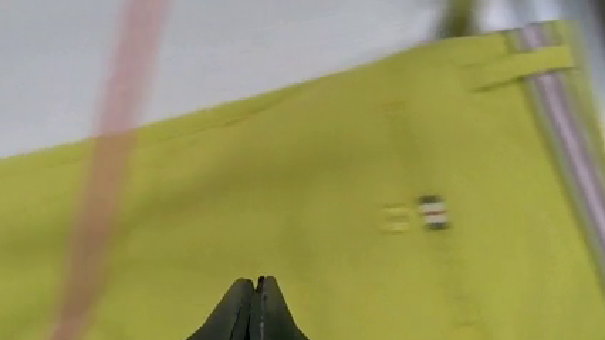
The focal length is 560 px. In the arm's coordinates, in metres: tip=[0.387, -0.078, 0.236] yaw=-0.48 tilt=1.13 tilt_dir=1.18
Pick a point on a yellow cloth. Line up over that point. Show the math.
Yellow cloth: at (297, 184)
Where the gripper would land: (330, 330)
Offset right in the picture ~ -0.018 m
Offset up in the picture ~ 0.093 m
Picture right, in the arm's axes = (cos(yaw), sin(yaw)) = (cos(-0.48), sin(-0.48)) = (0.887, -0.462)
Picture up, in the arm's axes = (-sin(yaw), cos(yaw)) = (0.462, 0.887)
Move = offset right * picture right + offset up * picture up = -0.018 * (0.887, -0.462) + 0.093 * (0.462, 0.887) = (0.027, 0.091) m
New position = tip + move = (0.387, -0.078) + (0.027, 0.091) = (0.414, 0.013) m
Distance to move = sqrt(0.027**2 + 0.091**2) = 0.095 m
Lined up to begin with (within 0.02 m)? 0.095 >= 0.02, so no
